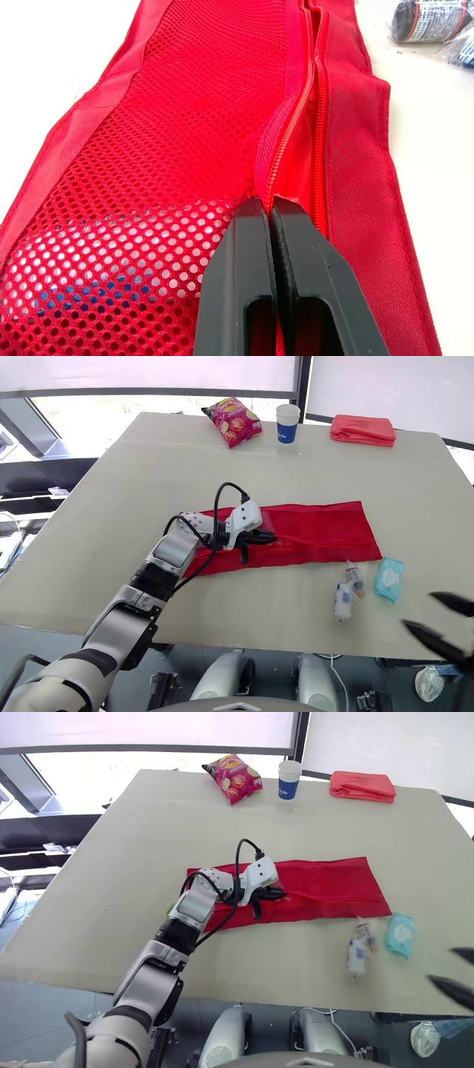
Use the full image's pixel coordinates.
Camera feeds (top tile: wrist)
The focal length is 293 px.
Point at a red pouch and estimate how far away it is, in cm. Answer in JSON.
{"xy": [186, 134], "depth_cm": 13.4}
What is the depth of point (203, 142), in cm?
12.9
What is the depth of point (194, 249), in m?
0.099
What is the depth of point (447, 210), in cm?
13.5
